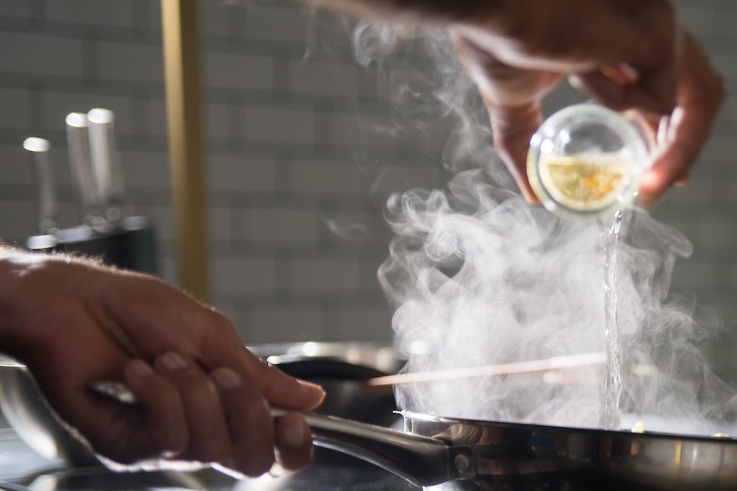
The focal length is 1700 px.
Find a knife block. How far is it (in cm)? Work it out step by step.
Pixel: (106, 244)
Edges: (27, 240), (156, 248)
Apparent size = sqrt((156 - 27)^2 + (248 - 240)^2) = 129 px
True size ≈ 13.2 cm
Distance = focal length * true size / apparent size = 1700 * 13.2 / 129 = 174.0 cm
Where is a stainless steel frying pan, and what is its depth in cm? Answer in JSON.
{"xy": [592, 473], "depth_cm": 102.7}
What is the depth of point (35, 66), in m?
2.369
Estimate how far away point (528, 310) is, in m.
1.760
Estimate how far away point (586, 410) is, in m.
1.445
